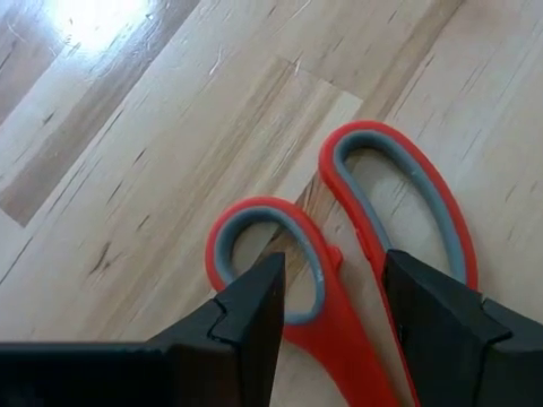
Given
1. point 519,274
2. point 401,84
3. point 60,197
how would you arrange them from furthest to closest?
point 60,197
point 401,84
point 519,274

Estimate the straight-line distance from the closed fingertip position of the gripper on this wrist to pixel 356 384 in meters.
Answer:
0.037

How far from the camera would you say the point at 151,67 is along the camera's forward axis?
0.536 feet

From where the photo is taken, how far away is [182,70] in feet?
0.522

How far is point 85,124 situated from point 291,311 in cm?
11.8

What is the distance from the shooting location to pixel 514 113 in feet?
0.400

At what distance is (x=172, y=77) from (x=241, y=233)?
0.246ft

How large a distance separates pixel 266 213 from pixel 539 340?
3.59 inches

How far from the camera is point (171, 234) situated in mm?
143

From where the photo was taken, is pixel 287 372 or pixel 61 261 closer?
pixel 287 372

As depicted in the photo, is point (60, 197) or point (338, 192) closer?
point (338, 192)

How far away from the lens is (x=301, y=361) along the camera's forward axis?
0.398 ft

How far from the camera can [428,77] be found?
13.3 centimetres

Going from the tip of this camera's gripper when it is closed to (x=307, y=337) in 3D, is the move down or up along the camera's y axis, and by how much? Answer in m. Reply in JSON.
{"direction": "down", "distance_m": 0.023}

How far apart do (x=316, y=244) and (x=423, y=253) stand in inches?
1.44

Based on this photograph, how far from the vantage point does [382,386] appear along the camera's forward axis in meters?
0.109

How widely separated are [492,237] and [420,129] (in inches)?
1.79

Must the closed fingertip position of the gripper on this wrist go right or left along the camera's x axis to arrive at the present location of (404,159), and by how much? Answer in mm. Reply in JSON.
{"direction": "right", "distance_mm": 25}

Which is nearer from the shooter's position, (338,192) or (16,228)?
(338,192)

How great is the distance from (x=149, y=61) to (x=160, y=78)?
1.0 cm

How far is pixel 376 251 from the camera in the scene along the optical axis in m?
0.118

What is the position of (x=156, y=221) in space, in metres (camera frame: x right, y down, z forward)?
(-0.043, 0.007, 0.146)

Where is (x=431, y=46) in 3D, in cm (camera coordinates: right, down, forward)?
(6.2, -6.0, 13.5)

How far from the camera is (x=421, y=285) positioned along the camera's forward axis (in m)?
0.079

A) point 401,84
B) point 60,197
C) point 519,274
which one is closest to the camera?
point 519,274

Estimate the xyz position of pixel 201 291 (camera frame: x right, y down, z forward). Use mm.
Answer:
(-25, 32, 135)

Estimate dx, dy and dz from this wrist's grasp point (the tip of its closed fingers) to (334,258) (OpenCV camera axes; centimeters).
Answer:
(0.0, -0.1, 1.6)
